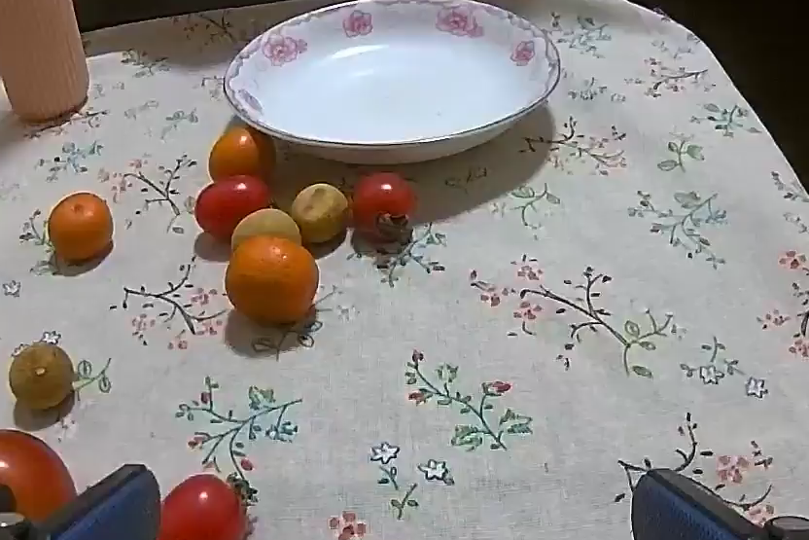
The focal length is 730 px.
<question>distance from camera to the white flowered plate? A rough figure will do.</question>
<answer>42 centimetres</answer>
<question>Is the breadth of the small orange @ (272,277) smaller than 1.6 centimetres? True or false?</question>
<answer>False</answer>
<question>From the camera's point of view, which is nearer: the cherry tomato @ (202,515) or the small orange @ (272,277)?</question>
<answer>The cherry tomato</answer>
